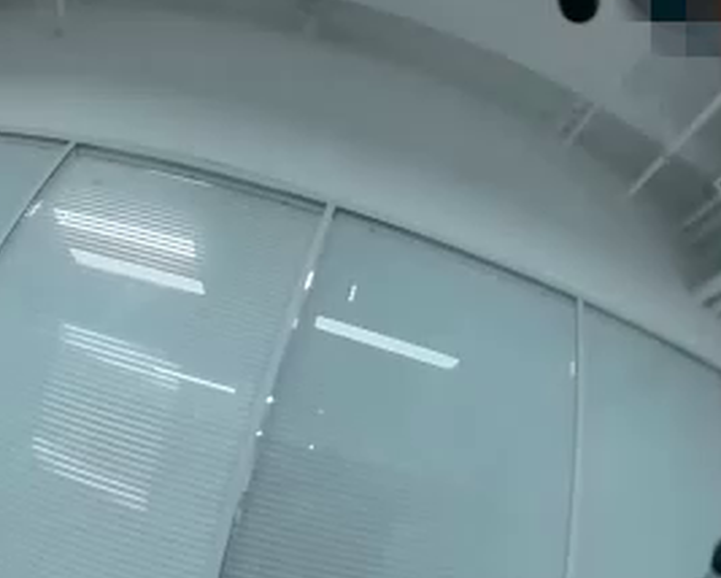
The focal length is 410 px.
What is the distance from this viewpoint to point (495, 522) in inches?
43.29

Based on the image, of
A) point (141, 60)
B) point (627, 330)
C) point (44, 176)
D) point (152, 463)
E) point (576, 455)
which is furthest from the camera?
point (141, 60)

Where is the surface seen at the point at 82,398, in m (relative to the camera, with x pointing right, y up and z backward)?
(-0.835, -0.284, -1.058)

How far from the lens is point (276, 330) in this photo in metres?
1.30

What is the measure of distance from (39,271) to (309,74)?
58.23 inches

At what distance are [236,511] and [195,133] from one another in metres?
1.46

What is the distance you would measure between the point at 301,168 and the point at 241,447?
1089 mm

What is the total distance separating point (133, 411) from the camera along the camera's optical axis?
1073 millimetres

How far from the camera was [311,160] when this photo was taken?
1.69 meters

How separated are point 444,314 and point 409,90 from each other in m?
1.28

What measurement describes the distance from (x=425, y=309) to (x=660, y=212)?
180.4cm

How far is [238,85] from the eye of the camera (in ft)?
6.11

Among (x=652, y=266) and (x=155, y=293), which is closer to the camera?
(x=155, y=293)

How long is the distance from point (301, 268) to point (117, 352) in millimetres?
661

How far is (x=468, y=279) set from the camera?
5.130 ft

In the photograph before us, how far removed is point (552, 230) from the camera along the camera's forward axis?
5.925 feet

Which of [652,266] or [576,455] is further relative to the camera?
[652,266]

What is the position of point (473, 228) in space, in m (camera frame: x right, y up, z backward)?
(0.462, 0.260, -1.688)

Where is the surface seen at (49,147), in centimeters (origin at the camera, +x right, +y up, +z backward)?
(-127.6, 65.8, -152.1)

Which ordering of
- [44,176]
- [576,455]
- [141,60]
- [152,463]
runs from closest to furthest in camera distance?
[152,463]
[576,455]
[44,176]
[141,60]

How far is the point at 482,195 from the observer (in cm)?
180.3

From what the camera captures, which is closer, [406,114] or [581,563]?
[581,563]

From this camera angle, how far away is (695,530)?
1209 mm
